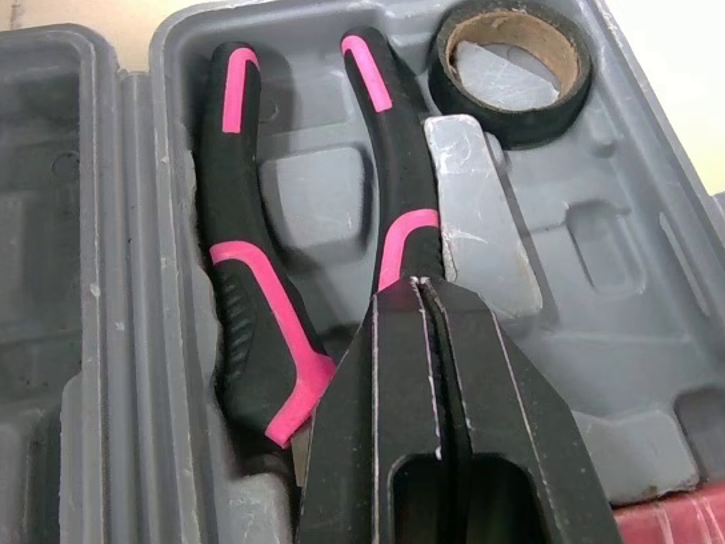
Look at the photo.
From the camera, how far is the pink-handled pliers at (253, 280)? Answer in inches. Leave out the unit.
=> 4.2
From the camera, how far is the surface at (244, 59)? Answer in inches. Leave out the unit.
=> 5.0
From the camera, how far is the surface at (669, 136)? Answer in inches. Leave out the unit.
=> 4.5
From the camera, how far is the black tape roll at (511, 60)? Answer in inches. Leave out the unit.
=> 5.3
From the camera, how far is the surface at (228, 38)? Answer in inches. Leave out the unit.
=> 5.2
From the camera, how far is the surface at (291, 278)? Answer in inches. Leave out the unit.
=> 4.6
